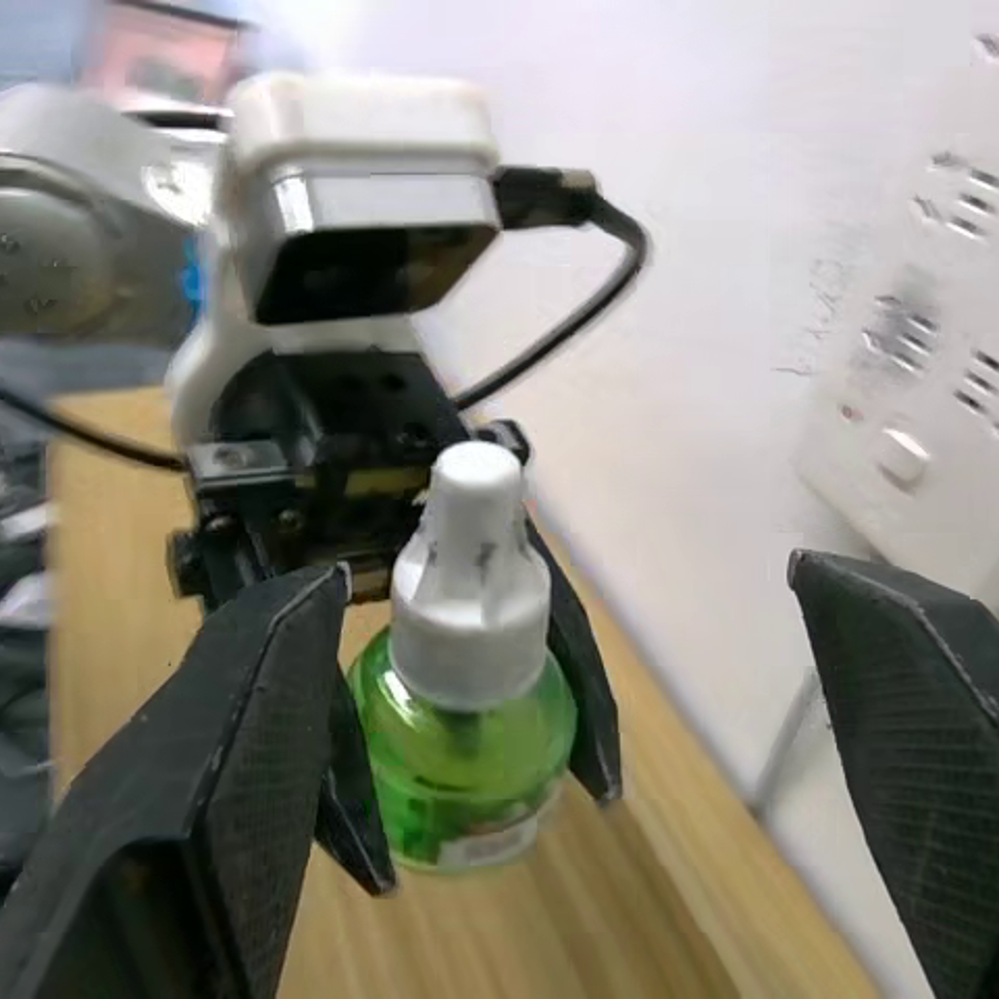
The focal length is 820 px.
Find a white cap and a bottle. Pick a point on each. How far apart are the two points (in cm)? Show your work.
White cap: pixel (469, 573), depth ≈ 13.0 cm
Bottle: pixel (469, 716), depth ≈ 14.1 cm
Difference across the image ≈ 2.6 cm
Depth difference = 14.1 - 13.0 = 1.1 cm
Straight-line distance = sqrt(difference across the image^2 + depth difference^2) = sqrt(2.6^2 + 1.1^2) = 2.8 cm
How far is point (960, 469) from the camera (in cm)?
23.7
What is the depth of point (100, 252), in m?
0.216
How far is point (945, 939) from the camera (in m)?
0.070
